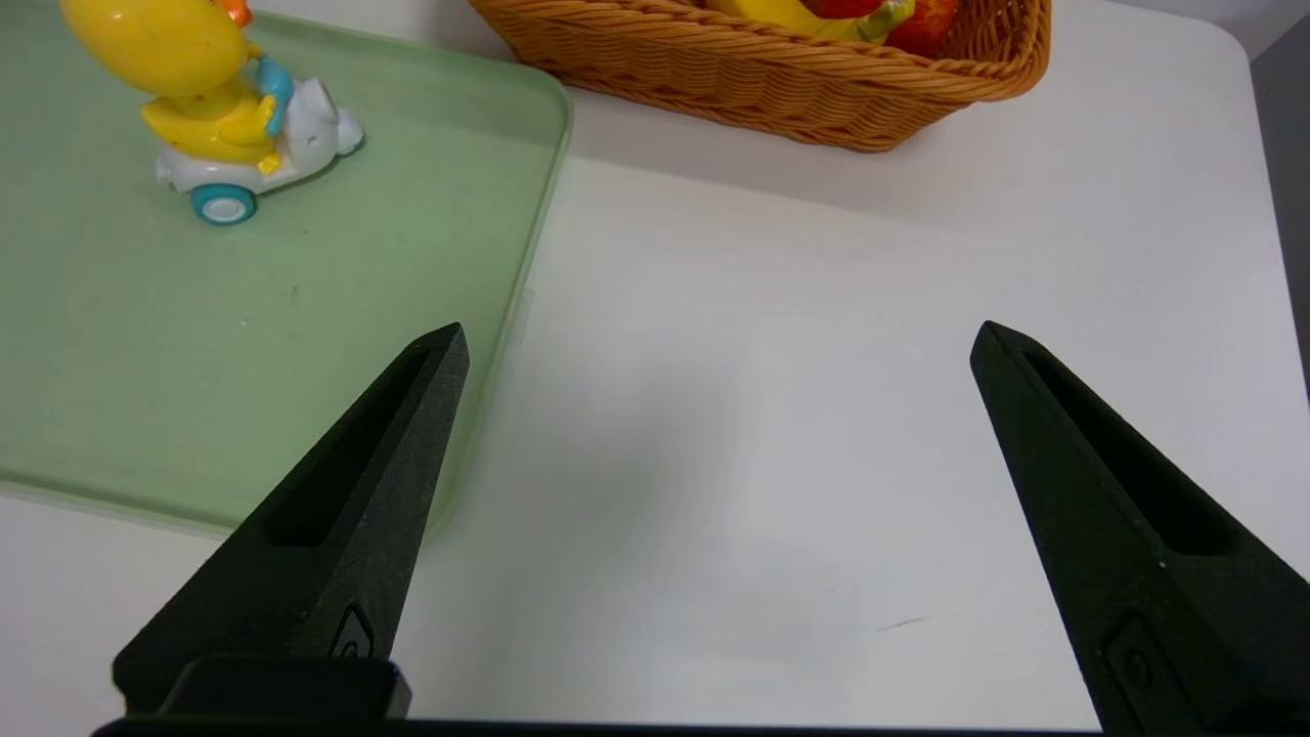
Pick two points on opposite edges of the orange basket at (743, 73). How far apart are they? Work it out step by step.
Physical size ≈ 23.7 cm
Edges: (557, 75), (1041, 75)
Size in the image = 1041 - 557 = 484 px
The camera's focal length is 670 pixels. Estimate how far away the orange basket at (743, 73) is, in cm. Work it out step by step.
Depth = focal length * physical size / size in the image = 670 * 23.7 / 484 = 32.8 cm
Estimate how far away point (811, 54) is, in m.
0.28
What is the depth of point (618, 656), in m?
0.27
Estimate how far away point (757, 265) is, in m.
0.34
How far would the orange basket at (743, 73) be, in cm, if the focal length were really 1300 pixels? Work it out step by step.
Depth = focal length * physical size / size in the image = 1300 * 23.7 / 484 = 63.7 cm
